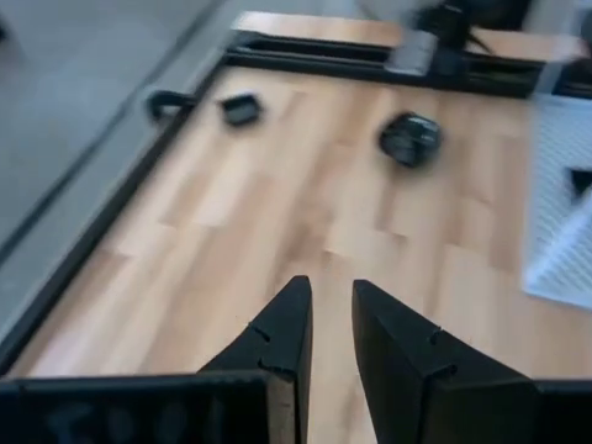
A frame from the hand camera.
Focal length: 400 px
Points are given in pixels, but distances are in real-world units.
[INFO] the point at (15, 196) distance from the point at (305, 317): 217 cm
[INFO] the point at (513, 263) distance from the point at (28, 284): 168 cm
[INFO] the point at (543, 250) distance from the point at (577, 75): 28 cm
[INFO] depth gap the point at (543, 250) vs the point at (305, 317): 35 cm
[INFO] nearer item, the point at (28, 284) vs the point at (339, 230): the point at (339, 230)
